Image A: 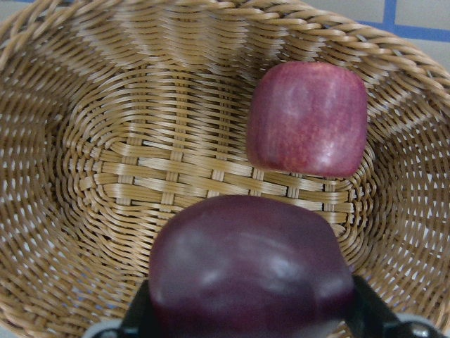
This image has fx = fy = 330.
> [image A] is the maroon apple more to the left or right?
right
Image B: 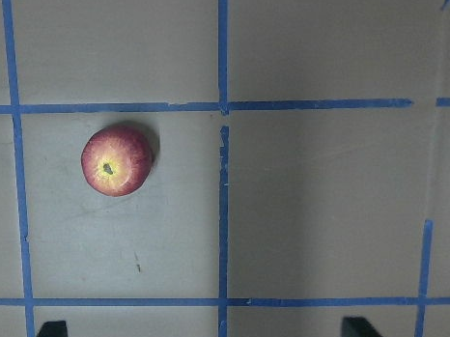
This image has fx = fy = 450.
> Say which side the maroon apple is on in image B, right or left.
left
